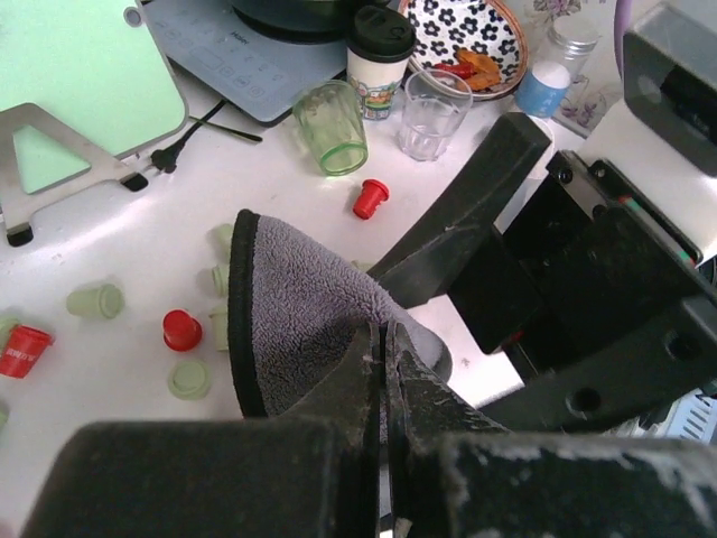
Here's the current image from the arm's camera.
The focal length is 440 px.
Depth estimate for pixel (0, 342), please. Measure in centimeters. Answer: 40.0 centimeters.
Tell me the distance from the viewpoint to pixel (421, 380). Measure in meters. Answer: 0.100 meters.
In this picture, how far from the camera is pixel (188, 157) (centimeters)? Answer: 55.0 centimeters.
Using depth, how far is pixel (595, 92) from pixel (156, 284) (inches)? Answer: 27.3 inches.
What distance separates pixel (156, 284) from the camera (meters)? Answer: 0.468 meters.
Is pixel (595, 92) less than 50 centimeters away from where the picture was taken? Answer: Nope.
